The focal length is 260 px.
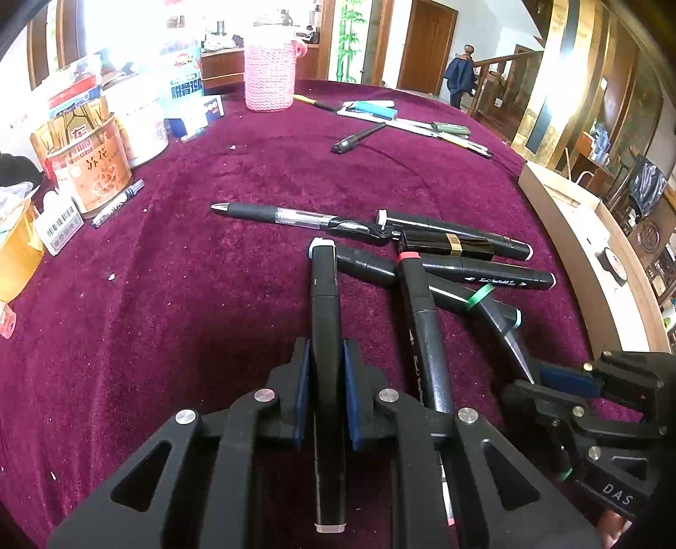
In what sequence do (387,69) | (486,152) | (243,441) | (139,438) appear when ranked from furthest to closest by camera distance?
(387,69), (486,152), (139,438), (243,441)

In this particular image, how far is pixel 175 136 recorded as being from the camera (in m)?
0.270

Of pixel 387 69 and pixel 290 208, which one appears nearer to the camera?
pixel 290 208

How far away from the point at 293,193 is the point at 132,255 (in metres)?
0.135

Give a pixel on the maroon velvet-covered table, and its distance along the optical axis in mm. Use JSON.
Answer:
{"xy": [169, 316], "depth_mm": 129}

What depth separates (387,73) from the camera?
11.178 ft

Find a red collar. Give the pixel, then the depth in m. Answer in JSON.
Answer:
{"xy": [422, 321], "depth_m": 0.116}

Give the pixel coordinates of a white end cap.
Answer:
[323, 242]

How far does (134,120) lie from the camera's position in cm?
18.7

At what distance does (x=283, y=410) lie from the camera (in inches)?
2.92

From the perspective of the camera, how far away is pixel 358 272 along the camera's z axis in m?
0.152

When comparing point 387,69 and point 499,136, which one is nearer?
point 499,136

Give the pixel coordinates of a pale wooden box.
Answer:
(591, 236)

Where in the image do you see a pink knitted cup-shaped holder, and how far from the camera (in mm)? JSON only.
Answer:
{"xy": [270, 72], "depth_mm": 277}

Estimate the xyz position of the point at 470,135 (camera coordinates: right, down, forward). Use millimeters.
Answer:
(270, -261, 373)

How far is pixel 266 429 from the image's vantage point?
0.223ft

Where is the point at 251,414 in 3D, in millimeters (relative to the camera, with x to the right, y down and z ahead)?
(-22, 41, 68)

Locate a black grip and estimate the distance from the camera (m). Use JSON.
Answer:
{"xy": [252, 213], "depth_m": 0.177}

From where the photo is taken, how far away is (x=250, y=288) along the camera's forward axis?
0.147 meters

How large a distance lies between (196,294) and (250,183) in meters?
0.115

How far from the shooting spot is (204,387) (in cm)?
11.0

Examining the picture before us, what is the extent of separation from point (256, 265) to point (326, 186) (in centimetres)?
10.0

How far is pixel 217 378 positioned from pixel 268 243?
0.091m
